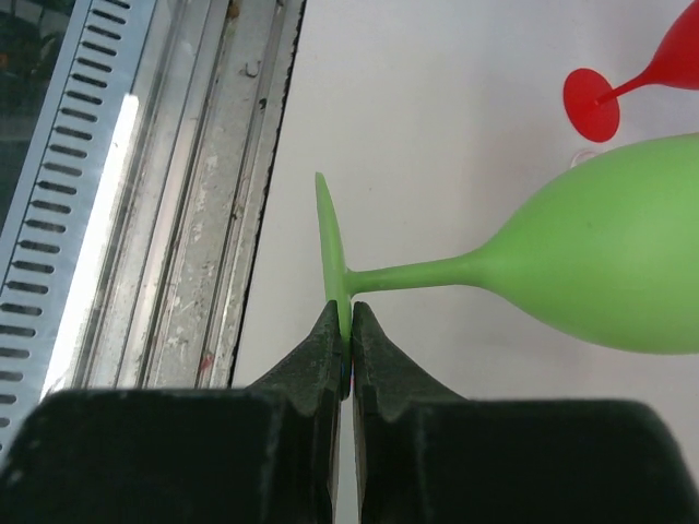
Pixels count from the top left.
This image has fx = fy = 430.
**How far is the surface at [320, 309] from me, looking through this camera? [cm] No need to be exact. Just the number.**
28

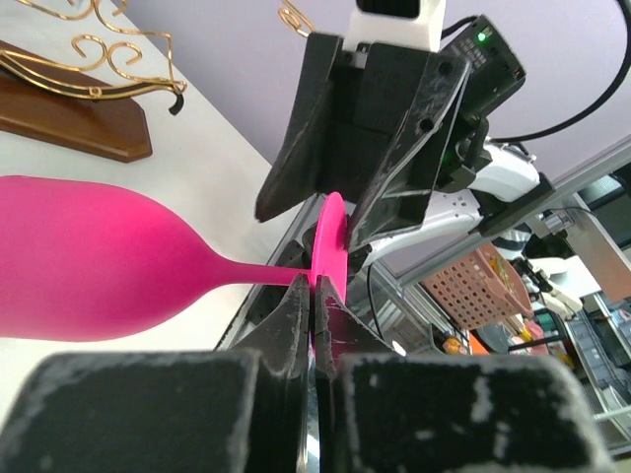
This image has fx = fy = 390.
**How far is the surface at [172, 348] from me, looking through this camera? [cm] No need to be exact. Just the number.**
41

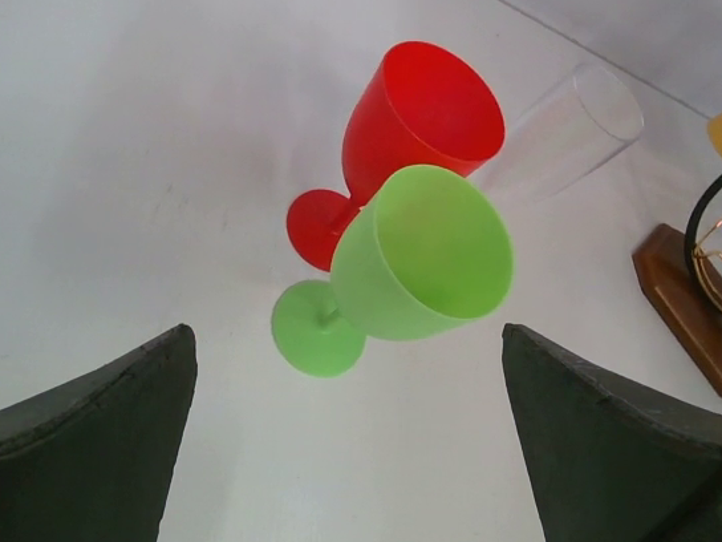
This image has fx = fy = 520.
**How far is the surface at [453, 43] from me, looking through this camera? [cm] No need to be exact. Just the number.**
60

